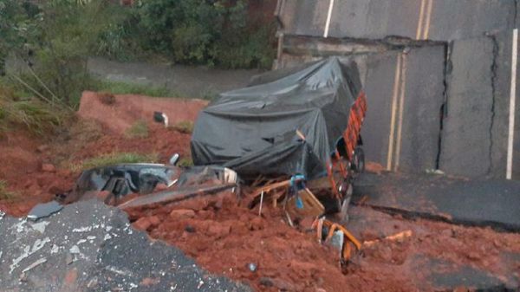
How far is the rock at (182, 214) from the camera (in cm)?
720.1
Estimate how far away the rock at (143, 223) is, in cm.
692.2
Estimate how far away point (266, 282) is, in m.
6.238
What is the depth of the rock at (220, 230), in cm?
696.9
